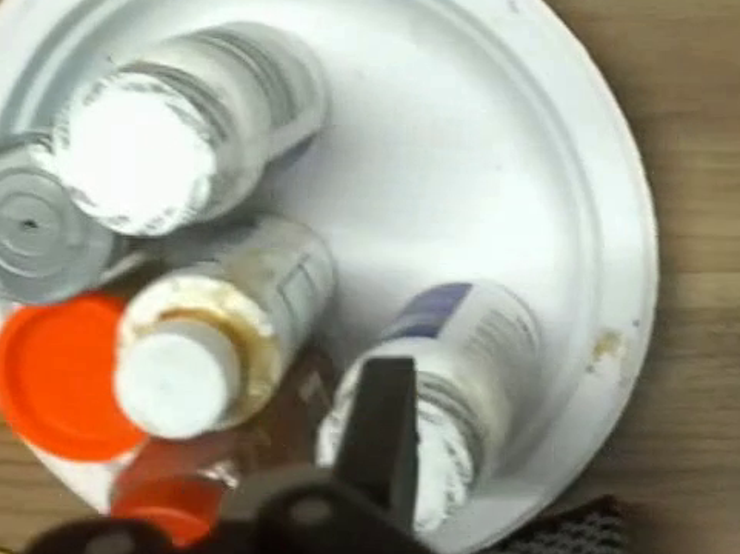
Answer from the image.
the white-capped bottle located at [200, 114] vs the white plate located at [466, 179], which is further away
white plate
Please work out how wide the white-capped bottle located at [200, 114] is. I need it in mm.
43
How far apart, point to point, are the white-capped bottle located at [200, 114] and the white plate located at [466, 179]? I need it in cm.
10.0
